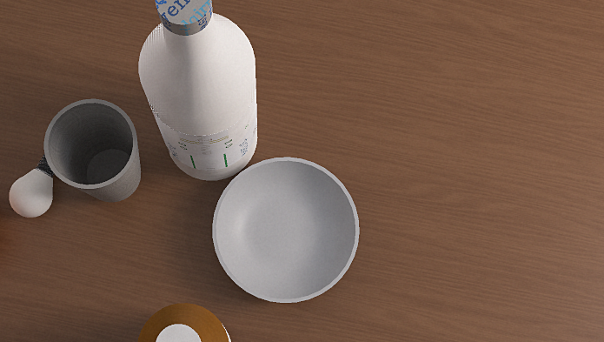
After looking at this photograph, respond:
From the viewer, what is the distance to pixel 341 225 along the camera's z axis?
0.81 meters

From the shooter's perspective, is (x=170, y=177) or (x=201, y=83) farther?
(x=170, y=177)

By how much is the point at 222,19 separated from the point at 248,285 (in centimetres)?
23.7

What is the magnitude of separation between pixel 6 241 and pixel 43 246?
30 mm

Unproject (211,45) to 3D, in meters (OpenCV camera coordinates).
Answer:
(-0.053, -0.074, 0.589)

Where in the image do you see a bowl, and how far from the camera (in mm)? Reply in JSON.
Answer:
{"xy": [285, 230], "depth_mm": 815}

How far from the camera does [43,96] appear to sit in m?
0.84

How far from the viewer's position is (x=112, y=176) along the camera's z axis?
82.0cm

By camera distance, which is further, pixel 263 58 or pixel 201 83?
pixel 263 58

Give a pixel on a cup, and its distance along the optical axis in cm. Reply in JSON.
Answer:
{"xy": [95, 150], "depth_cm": 81.4}

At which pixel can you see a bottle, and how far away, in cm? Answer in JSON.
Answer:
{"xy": [200, 82], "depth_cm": 61.3}

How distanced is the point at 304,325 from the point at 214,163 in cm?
15.2

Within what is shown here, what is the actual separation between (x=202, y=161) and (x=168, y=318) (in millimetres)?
126

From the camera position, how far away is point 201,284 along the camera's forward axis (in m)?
0.81

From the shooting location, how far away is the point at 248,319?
80.3 centimetres

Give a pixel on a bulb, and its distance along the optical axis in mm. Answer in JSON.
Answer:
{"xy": [33, 191], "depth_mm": 786}

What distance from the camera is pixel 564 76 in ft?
2.81

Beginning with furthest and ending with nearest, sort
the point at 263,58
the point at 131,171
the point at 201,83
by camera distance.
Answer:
the point at 263,58
the point at 131,171
the point at 201,83

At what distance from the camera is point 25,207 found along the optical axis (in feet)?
2.58

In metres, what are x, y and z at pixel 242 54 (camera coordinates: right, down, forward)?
(-0.038, -0.074, 0.637)

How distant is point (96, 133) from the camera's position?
78.6cm
